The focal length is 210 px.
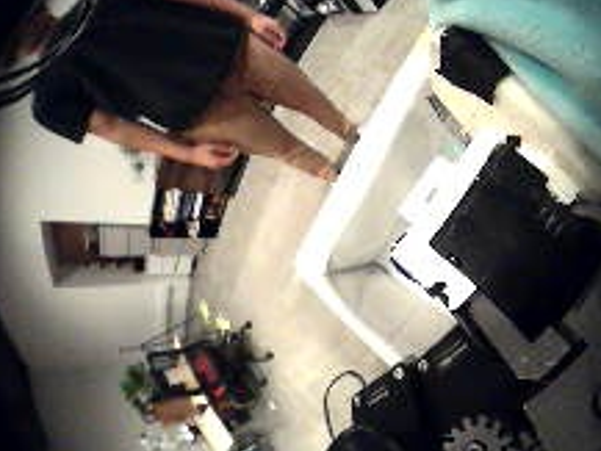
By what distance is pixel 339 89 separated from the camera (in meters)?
1.323

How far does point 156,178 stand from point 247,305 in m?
1.424

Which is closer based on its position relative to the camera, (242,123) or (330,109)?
(242,123)

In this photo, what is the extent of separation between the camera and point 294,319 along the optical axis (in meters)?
1.531

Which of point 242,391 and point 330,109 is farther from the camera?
point 242,391

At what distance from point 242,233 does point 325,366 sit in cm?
140.2

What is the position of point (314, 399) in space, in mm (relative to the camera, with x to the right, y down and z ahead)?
(52, 1438, 1398)

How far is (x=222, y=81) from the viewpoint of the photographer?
1.582 ft

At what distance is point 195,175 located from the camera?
6.104ft

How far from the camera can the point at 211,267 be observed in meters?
2.582

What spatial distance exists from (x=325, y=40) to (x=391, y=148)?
6.697 ft

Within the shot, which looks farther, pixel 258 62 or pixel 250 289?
pixel 250 289

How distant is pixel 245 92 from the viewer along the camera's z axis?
57.0 cm

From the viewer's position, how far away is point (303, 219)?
4.894 ft

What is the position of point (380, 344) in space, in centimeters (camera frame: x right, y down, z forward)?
(7.8, 12.4, 18.4)

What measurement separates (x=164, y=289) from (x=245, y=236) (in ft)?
5.518

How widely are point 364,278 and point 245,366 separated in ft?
8.079

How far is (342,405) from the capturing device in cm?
124.9

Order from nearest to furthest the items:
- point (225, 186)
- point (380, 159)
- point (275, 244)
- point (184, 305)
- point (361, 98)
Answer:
point (380, 159) → point (361, 98) → point (275, 244) → point (225, 186) → point (184, 305)

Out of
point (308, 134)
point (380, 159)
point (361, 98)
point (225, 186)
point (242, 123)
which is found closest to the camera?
point (380, 159)

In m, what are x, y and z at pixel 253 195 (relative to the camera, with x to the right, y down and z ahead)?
(-0.445, -0.283, 1.953)

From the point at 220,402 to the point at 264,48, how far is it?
7.817 ft

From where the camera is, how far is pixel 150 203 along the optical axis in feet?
5.695
